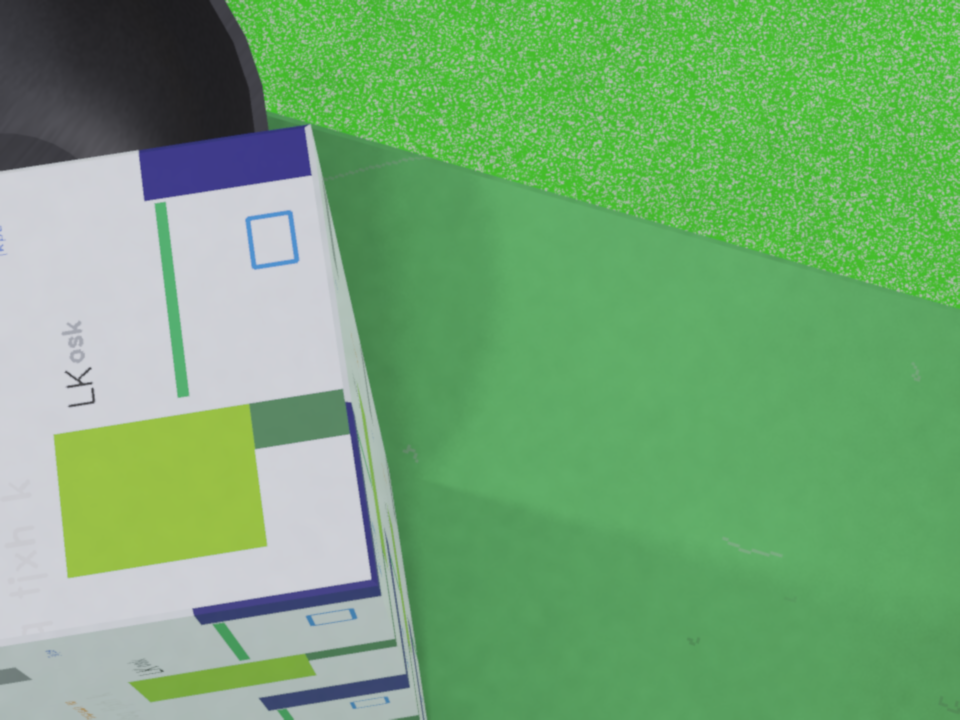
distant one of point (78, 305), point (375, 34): point (375, 34)
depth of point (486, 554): 1.5 feet
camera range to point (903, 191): 4.4 feet
